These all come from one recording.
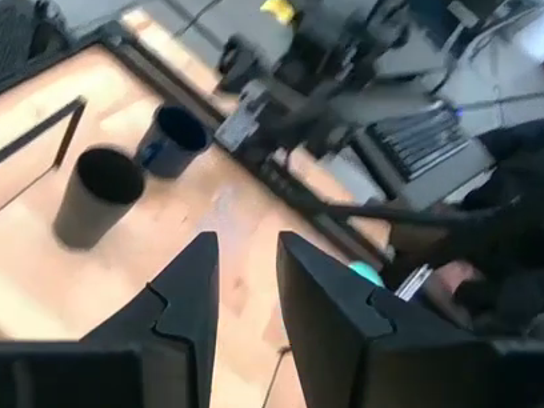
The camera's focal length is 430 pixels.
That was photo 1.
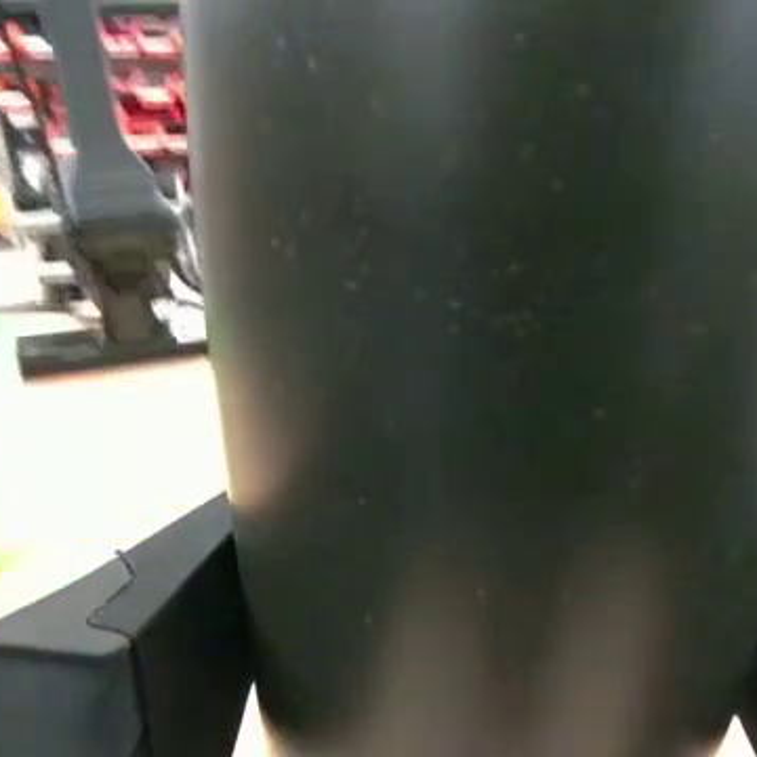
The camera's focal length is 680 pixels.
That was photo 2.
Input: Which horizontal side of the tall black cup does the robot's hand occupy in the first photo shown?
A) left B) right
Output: B
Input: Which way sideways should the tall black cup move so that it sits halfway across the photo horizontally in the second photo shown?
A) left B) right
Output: A
